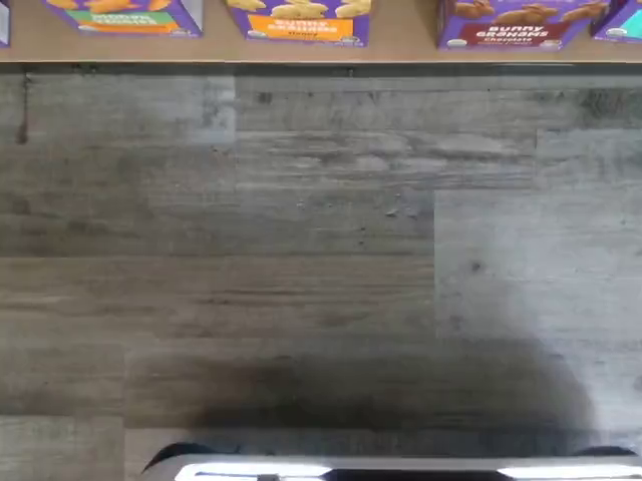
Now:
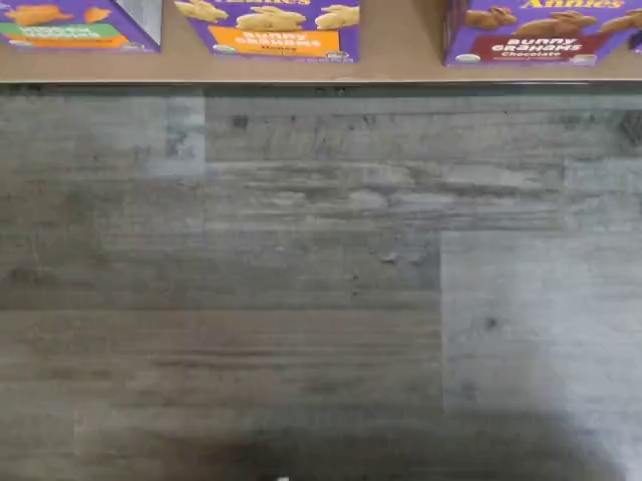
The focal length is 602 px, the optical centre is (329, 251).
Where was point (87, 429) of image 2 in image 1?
[136, 356]
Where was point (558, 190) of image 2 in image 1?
[532, 156]
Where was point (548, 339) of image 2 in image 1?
[522, 279]
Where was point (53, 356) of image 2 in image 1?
[106, 295]
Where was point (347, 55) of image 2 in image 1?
[358, 40]
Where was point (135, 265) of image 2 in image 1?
[176, 218]
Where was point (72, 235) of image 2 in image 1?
[122, 193]
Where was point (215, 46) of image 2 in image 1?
[249, 32]
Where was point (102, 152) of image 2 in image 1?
[148, 123]
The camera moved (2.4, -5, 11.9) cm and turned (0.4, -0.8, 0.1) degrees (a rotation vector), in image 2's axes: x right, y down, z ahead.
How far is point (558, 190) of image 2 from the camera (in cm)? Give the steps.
In image 1: (532, 156)
Lens distortion: small
Without the rotation = (532, 156) rotated by (-0.4, 0.8, -0.1) degrees = (541, 159)
Disparity in y = 159 - 190 = -31 px
Pixels from centre = 159 - 251 = -92 px
Depth = (focal length · move down - pixels from centre · move ahead) / disparity = (602 · (-5) - (-92) · 11.9) / (-31) = (-3010 - (-1094.8)) / (-31) = -1915.2 / (-31) = 61.8 cm
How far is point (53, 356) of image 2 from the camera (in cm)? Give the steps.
In image 1: (106, 295)
Lens distortion: small
Without the rotation = (106, 295) rotated by (-0.4, 0.8, -0.1) degrees = (115, 299)
Disparity in x = 115 - 53 = 62 px
Pixels from centre = 115 - 329 = -214 px
Depth = (focal length · move right - pixels from centre · move ahead) / disparity = (602 · 2.4 - (-214) · 11.9) / 62 = (1444.8 - (-2546.6)) / 62 = 3991.4 / 62 = 64.4 cm
